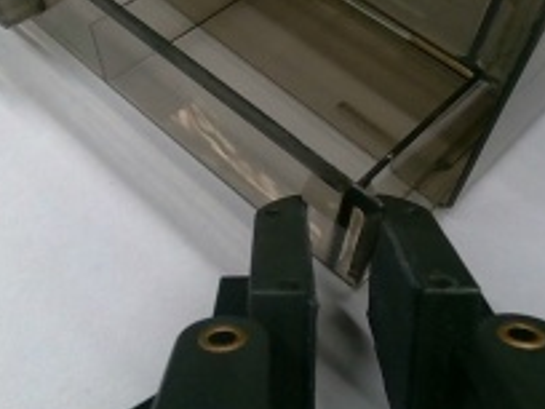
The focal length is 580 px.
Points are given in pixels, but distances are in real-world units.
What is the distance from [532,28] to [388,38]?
0.074 m

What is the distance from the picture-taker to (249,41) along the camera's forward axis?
6.15 inches

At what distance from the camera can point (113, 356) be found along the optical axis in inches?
4.37

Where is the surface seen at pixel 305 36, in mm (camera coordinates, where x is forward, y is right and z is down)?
(157, 9, -46)

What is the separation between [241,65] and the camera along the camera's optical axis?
152 mm

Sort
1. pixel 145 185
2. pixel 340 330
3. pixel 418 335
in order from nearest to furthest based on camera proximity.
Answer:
pixel 418 335 < pixel 340 330 < pixel 145 185

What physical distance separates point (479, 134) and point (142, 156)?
75 millimetres

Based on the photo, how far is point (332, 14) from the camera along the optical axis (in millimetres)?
162

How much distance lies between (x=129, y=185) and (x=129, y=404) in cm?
4.8

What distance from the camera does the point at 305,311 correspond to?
68 millimetres

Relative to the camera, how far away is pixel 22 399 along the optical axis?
0.106m

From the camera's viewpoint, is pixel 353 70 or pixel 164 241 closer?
pixel 164 241

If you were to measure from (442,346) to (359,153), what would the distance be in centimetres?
7.1

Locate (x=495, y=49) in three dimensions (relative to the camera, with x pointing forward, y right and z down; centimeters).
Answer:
(9.4, 3.7, -2.6)

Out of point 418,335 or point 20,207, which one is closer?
point 418,335

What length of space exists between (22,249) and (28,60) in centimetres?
5.6

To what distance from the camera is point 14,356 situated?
0.110 meters

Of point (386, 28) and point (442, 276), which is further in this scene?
point (386, 28)

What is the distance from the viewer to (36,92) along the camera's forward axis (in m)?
0.145

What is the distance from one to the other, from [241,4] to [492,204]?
88 mm

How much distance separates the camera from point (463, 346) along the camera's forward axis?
0.068 metres

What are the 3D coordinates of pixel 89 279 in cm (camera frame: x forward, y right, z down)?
(11.9, -3.7, 1.5)

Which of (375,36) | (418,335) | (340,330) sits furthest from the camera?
(375,36)
